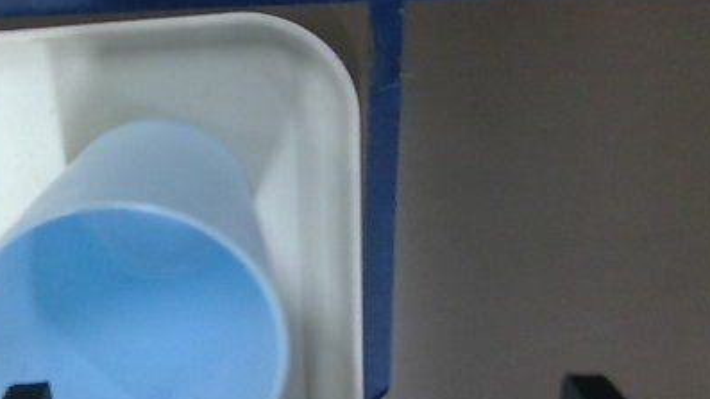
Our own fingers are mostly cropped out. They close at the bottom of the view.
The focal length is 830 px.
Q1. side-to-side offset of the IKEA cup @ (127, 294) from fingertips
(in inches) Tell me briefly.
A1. Estimate: 1.9 inches to the left.

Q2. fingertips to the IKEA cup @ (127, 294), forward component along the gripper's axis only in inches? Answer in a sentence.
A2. It's 4.0 inches.

